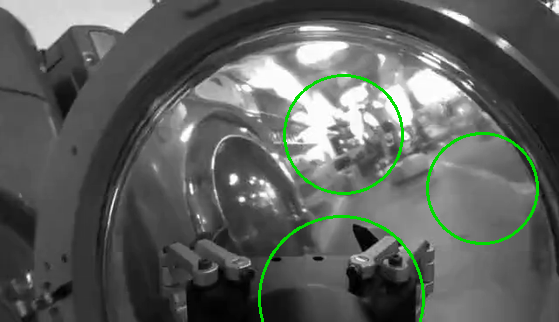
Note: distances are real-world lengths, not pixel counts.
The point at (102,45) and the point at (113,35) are 1.4 in apart.
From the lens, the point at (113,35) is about 20.3 in away.
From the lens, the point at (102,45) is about 19.4 in away.
